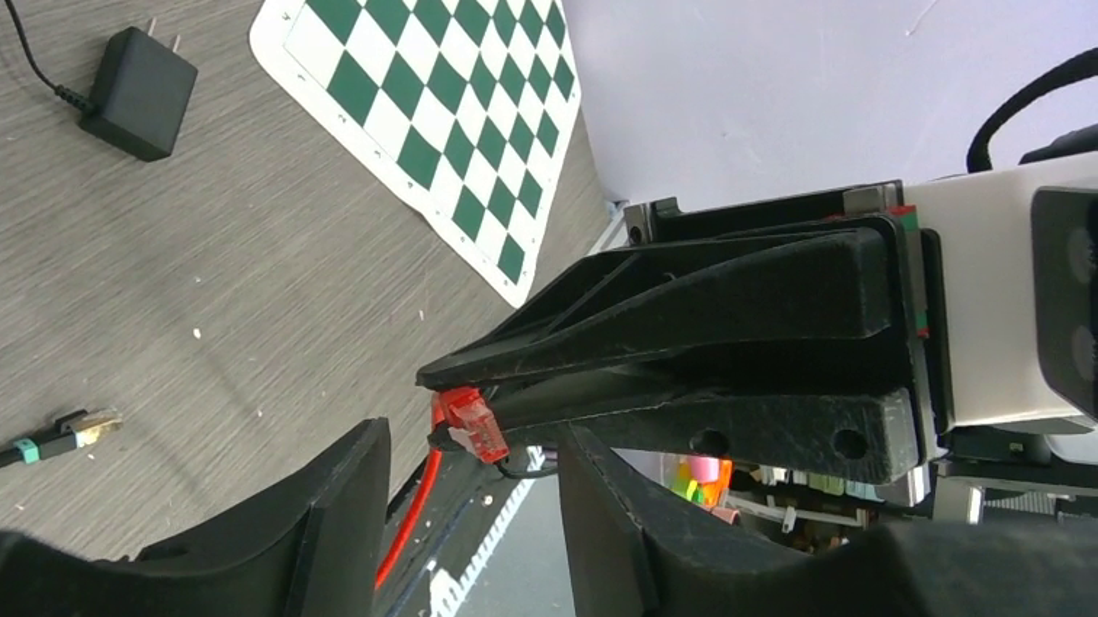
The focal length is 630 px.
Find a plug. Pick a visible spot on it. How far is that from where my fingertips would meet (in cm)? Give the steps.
Where the fingertips would meet: pixel (468, 427), depth ≈ 14.9 cm
Plug: pixel (145, 76), depth ≈ 29.2 cm
Ahead = object depth - fingertip depth = 29.2 - 14.9 = 14.3 cm
Right of the fingertips ≈ -15.5 cm
Down from the fingertips ≈ -14.7 cm
Total distance = √(ahead² + right² + down²) = √(14.3² + (-15.5)² + (-14.7)²) = 25.7 cm
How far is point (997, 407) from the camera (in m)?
0.139
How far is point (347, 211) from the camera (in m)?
0.429
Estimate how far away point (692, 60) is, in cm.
65.6
